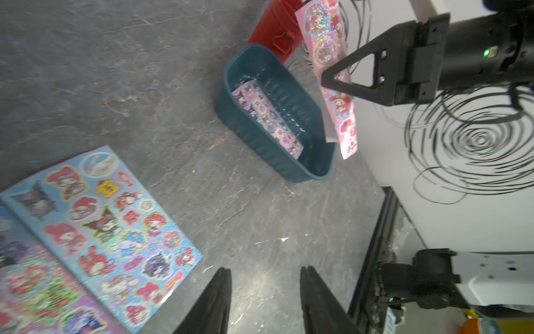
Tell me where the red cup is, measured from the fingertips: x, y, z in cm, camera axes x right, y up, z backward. (2.3, 29.5, -26.2)
